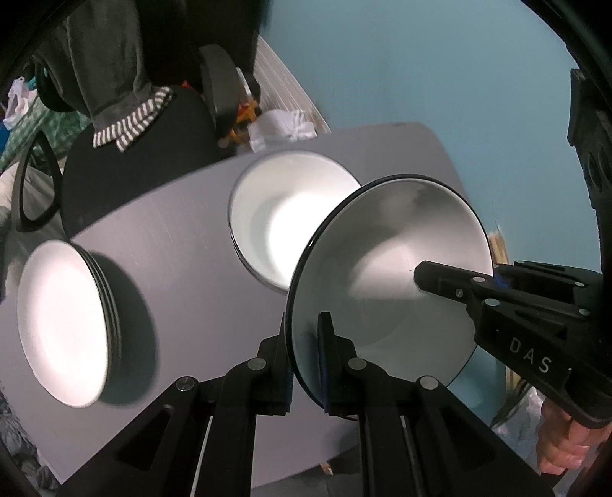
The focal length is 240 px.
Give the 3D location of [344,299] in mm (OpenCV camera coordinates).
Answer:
(26, 27, 142)

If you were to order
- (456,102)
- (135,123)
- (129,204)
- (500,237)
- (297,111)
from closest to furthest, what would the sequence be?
(129,204) < (456,102) < (500,237) < (135,123) < (297,111)

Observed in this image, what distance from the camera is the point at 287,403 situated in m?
0.07

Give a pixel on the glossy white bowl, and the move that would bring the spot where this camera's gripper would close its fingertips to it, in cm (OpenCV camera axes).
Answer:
(390, 275), offset (5.6, -2.2, 1.4)

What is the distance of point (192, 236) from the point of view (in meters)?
0.22

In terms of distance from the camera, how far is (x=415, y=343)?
0.13m

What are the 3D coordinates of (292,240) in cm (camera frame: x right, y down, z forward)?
(-1.1, -1.6, 23.6)

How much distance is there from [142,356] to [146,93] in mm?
616

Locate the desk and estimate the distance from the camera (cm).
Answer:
(183, 245), 21.8 cm

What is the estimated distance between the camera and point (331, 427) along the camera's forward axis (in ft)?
0.72

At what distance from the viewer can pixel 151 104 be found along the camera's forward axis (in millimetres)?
402

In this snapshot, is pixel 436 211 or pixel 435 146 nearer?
pixel 436 211

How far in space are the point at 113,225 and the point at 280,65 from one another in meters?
0.78

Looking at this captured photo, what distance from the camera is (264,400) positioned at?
0.07 metres

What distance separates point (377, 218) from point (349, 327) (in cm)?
6.9

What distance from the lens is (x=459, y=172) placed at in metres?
0.33

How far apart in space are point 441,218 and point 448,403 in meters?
0.09

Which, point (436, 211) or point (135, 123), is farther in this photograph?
point (135, 123)

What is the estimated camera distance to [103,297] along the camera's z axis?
15.4cm
